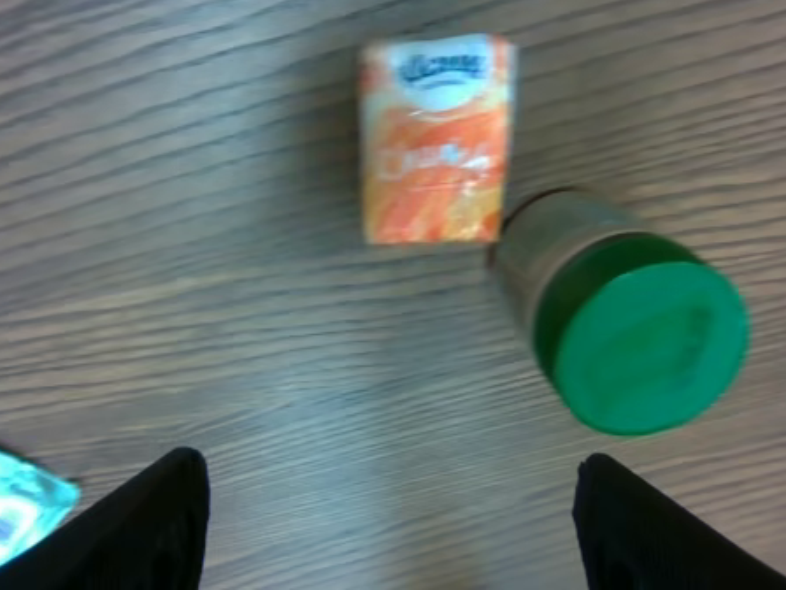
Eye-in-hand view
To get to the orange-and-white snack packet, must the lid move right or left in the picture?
left
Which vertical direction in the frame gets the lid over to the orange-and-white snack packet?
up
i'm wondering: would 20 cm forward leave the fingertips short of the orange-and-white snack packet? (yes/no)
No
